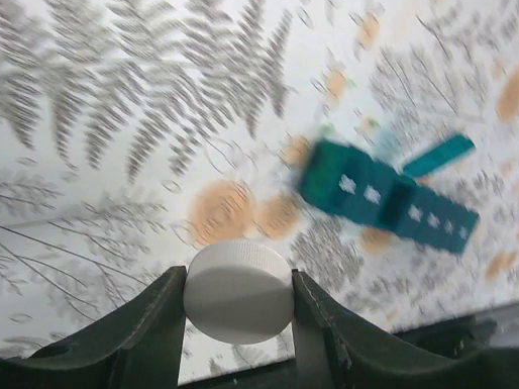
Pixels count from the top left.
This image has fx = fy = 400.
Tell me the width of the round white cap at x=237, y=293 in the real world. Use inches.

1.4 in

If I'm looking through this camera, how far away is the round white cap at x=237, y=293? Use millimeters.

131 mm

